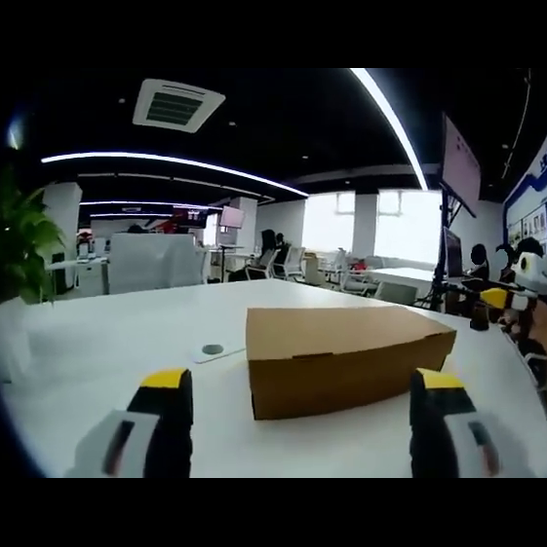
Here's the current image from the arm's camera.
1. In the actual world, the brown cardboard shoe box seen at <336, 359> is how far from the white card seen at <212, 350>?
24.8cm
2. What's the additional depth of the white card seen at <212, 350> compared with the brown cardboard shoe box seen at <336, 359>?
16.6cm
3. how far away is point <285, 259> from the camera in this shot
368.2cm
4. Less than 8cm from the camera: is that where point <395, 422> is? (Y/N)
N
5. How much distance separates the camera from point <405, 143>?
196.9cm
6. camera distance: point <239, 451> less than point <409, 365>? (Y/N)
Y
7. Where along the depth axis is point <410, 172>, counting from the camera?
311.8cm
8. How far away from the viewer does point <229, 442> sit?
15.3cm
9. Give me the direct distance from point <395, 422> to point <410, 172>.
453.5cm
